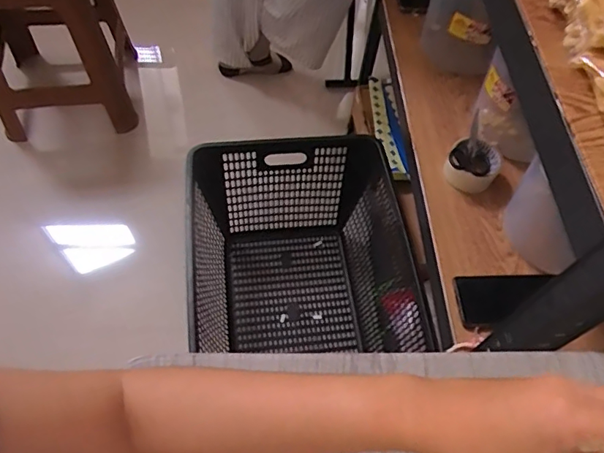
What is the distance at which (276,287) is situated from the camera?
1327mm

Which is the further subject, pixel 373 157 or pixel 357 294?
pixel 357 294

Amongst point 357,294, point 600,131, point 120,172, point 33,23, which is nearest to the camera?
point 600,131

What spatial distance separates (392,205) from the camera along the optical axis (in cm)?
117.2

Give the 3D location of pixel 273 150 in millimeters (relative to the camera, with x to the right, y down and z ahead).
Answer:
(-67, -181, 1181)

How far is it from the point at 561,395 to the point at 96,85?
146.4 centimetres

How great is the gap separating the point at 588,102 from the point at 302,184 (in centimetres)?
86.4

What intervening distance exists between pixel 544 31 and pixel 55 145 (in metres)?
1.473

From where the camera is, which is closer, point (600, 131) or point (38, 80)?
point (600, 131)

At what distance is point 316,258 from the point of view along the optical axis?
4.553ft

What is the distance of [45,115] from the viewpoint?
4.807ft

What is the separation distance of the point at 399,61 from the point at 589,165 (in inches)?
28.61

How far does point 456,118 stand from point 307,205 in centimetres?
48.7

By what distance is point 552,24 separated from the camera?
0.524 meters

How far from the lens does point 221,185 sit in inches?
48.39

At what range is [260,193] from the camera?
4.231 feet

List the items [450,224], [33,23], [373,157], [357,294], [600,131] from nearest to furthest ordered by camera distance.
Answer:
[600,131]
[450,224]
[373,157]
[357,294]
[33,23]

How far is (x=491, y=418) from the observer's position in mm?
263

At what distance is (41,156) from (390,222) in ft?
3.706

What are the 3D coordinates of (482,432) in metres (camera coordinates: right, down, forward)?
(0.095, 0.108, 0.262)

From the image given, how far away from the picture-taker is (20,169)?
5.869ft

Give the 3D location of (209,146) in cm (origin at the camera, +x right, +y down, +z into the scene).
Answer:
(-21.0, -18.2, 113.3)
